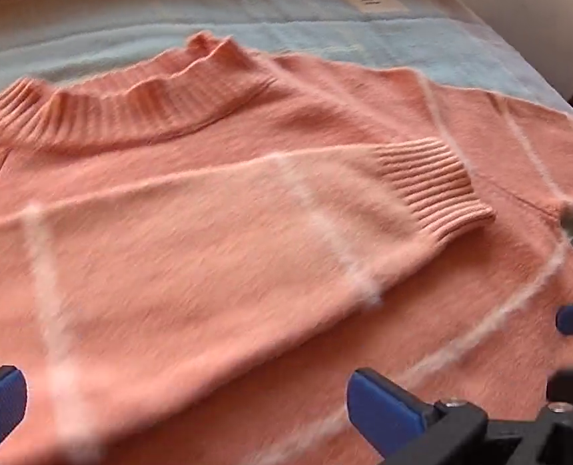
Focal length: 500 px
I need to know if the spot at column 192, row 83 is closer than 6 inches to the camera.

No.

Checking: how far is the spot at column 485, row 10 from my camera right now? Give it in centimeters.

Maybe 153.3 centimeters.

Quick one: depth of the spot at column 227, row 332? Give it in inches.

I'd estimate 7.9 inches.

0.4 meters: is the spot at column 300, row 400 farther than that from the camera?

No.

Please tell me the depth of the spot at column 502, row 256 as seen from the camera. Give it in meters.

It's about 0.297 meters away.

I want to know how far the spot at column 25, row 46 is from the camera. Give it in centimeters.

The camera is 31.3 centimeters from the spot at column 25, row 46.

